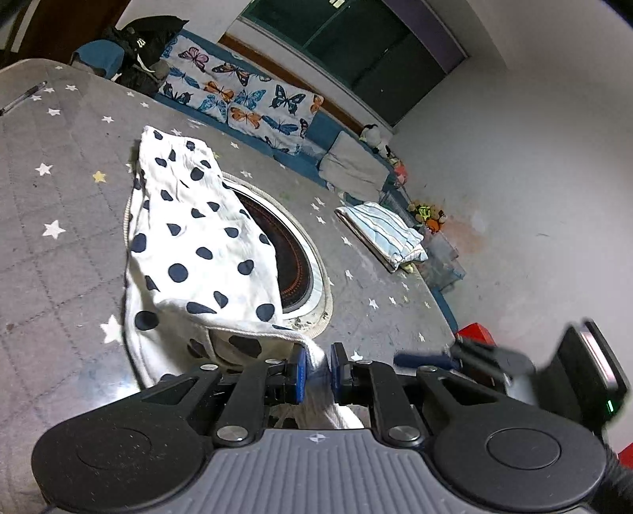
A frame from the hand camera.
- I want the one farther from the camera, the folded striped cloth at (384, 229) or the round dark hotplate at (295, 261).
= folded striped cloth
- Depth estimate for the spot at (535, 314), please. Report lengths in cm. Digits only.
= 159.0
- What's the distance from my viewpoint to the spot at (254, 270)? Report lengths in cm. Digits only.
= 33.4
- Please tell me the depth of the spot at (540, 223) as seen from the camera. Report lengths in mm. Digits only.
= 1696
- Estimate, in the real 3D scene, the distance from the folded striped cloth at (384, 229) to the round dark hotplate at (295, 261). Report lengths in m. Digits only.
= 0.361
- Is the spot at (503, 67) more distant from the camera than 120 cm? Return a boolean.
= True
